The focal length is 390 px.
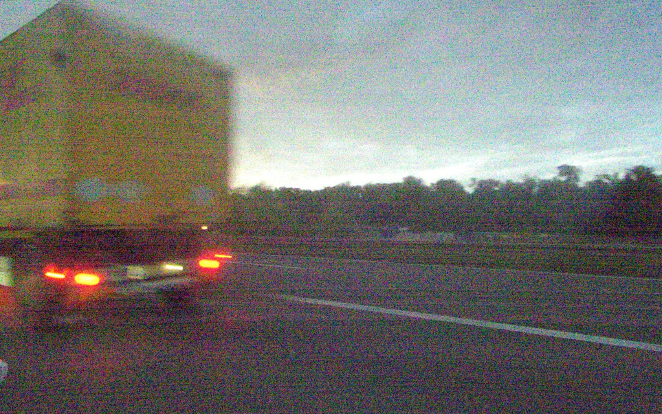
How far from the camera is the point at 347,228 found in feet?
134

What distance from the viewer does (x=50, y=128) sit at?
4.99 metres

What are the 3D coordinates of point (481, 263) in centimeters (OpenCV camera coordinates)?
(500, 181, 1255)

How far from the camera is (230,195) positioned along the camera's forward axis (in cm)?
556

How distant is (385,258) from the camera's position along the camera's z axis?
14.4 metres

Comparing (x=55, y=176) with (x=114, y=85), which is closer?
(x=114, y=85)

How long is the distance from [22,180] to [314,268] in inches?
293

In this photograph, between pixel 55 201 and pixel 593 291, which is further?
pixel 593 291

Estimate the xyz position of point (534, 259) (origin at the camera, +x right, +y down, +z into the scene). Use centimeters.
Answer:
(690, 171, 1269)

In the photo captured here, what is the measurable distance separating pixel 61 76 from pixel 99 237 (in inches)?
79.1

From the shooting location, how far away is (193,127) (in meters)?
5.06

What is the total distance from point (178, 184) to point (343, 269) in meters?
7.33

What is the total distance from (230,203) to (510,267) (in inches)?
383

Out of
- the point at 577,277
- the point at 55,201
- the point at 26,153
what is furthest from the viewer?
the point at 577,277

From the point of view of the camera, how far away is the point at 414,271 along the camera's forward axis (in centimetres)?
1102

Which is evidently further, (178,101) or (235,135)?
(235,135)

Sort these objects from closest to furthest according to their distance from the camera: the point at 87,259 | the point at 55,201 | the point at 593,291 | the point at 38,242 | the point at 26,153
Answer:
the point at 87,259
the point at 55,201
the point at 26,153
the point at 38,242
the point at 593,291

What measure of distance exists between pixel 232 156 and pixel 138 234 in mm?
1617

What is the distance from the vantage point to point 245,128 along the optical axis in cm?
583

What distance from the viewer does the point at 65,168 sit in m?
4.74

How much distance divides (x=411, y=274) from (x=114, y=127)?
25.8ft

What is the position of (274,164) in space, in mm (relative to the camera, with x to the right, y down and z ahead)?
(-900, -652, 6242)

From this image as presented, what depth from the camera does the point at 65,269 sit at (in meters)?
4.82
